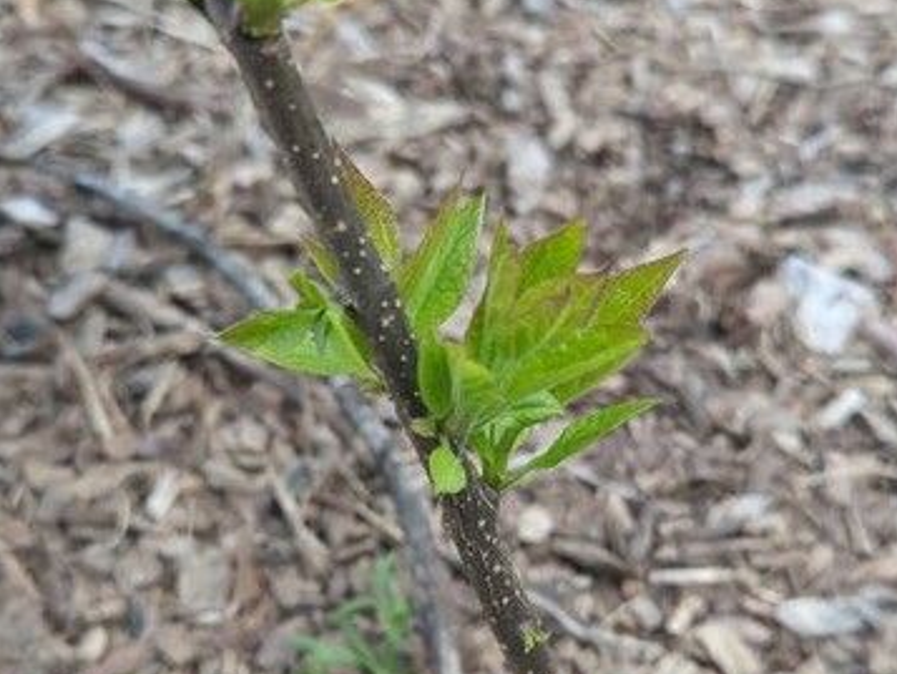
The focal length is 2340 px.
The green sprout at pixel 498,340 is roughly 7.2 centimetres across.
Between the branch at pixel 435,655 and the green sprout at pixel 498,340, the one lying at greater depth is the branch.
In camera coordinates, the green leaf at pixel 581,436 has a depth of 42.6 centimetres.
